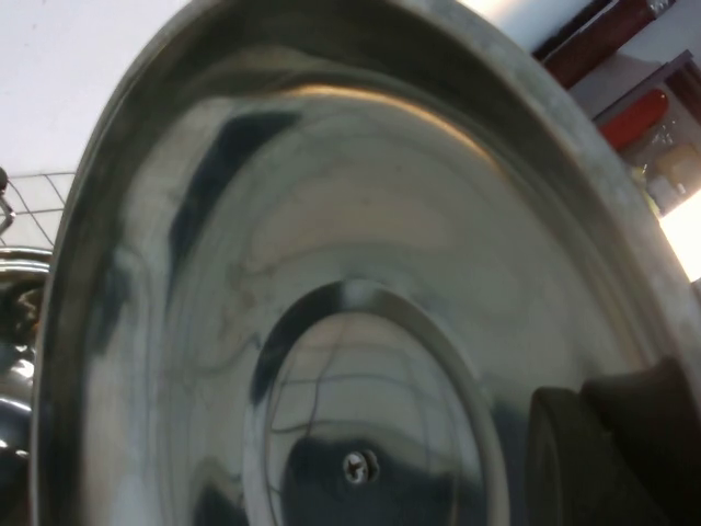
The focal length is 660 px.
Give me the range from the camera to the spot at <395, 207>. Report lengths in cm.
roughly 16.2 centimetres

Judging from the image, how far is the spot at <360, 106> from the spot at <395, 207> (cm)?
roughly 2.6 centimetres

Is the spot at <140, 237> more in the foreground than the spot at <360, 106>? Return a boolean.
false

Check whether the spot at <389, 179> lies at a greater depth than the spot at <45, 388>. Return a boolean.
false

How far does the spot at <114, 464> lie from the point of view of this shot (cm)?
roughly 20.4 centimetres

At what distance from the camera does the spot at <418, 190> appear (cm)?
roughly 15.4 centimetres

